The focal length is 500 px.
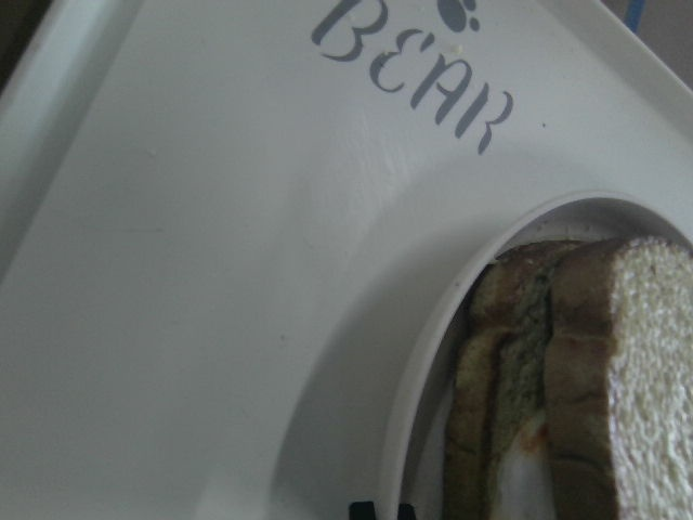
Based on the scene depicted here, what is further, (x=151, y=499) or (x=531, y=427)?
(x=531, y=427)

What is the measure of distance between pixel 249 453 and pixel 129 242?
6.8cm

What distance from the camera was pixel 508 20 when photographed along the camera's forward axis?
0.194 m

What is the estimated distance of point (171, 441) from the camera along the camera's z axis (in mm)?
138

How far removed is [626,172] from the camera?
0.732ft

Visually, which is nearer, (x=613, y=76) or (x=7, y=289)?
(x=7, y=289)

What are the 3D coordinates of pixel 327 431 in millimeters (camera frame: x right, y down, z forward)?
(-6, 52, 155)

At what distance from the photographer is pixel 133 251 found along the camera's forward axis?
13.6 cm

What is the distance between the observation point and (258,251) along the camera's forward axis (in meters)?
0.149

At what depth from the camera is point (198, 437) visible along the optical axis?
0.140 meters

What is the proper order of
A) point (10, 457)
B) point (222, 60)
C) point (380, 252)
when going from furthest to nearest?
point (380, 252) → point (222, 60) → point (10, 457)

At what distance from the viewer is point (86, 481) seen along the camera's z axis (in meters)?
0.129

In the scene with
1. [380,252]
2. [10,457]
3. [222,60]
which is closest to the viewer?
[10,457]

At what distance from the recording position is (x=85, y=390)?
0.130m

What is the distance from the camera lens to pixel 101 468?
13.1cm

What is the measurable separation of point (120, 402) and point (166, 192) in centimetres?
5.8

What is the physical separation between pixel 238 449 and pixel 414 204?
96 millimetres

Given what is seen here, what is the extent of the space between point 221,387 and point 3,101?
0.091 meters

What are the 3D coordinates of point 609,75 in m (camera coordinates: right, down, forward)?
(0.115, -0.082, 0.220)

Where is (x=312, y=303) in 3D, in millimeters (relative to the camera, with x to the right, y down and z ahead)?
(-11, 13, 156)

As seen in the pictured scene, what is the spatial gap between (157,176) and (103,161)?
0.014 metres

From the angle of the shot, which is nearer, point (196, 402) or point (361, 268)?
point (196, 402)

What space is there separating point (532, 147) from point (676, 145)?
97 mm
